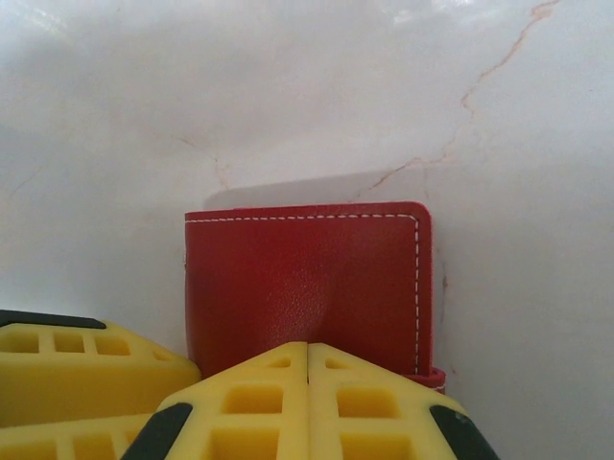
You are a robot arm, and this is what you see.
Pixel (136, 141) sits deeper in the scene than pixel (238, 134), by 2.2 centimetres.
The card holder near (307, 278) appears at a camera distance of 10.1 centimetres.
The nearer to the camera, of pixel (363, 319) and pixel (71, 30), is pixel (363, 319).
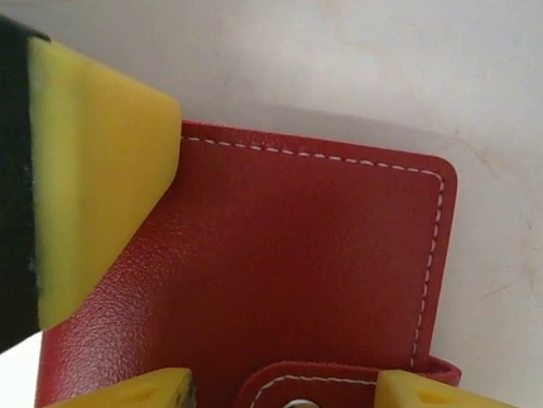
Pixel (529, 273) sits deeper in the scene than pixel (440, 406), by 2.9 centimetres.
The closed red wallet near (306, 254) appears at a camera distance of 9.3 centimetres.
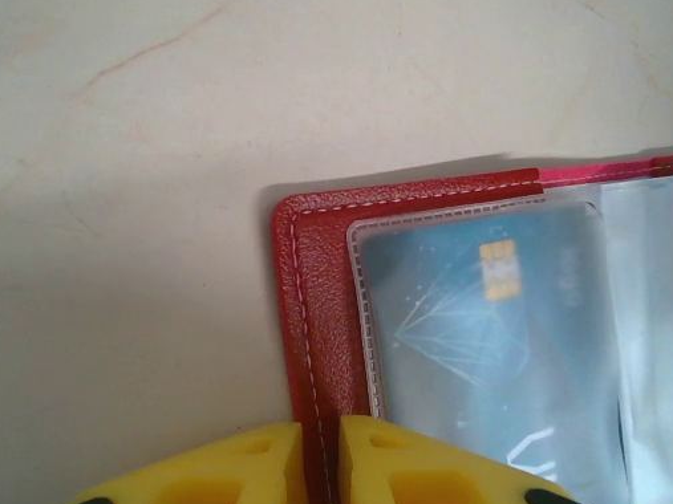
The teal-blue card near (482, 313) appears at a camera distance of 10.2 centimetres.
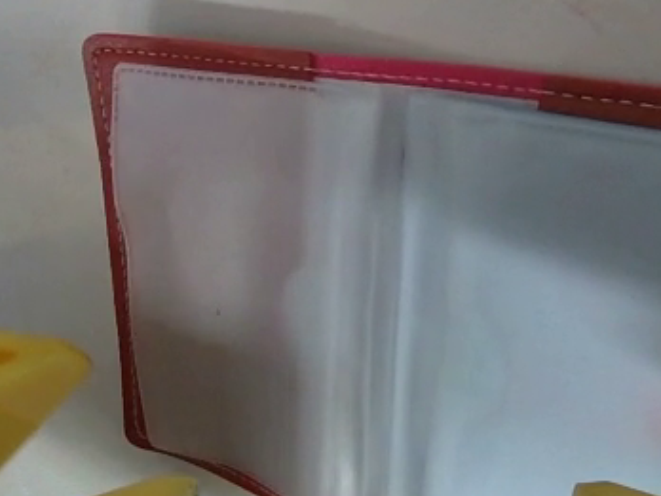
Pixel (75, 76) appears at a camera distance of 19.3 centimetres.
